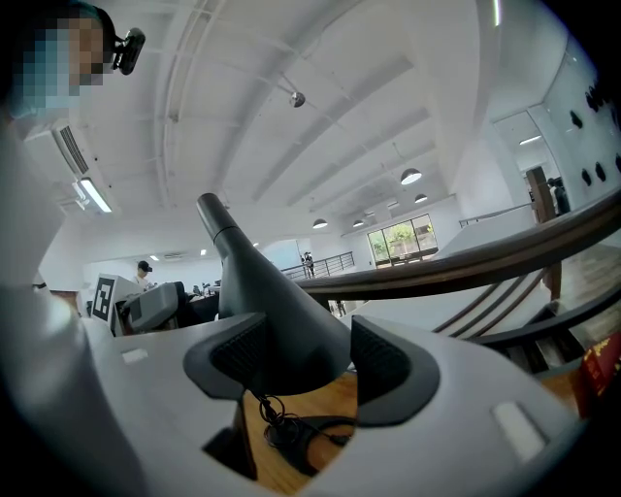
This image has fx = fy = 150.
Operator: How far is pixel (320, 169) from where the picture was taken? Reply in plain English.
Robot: From the viewpoint of this photo, pixel (320, 169) is 447.3 centimetres away.
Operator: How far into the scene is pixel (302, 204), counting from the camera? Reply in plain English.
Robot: The estimated depth of pixel (302, 204) from the camera is 616.5 centimetres.
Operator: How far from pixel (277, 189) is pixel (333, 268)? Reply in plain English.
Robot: distance from pixel (333, 268) to pixel (277, 189) is roughly 443.1 centimetres
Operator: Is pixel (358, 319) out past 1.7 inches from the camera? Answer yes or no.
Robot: Yes
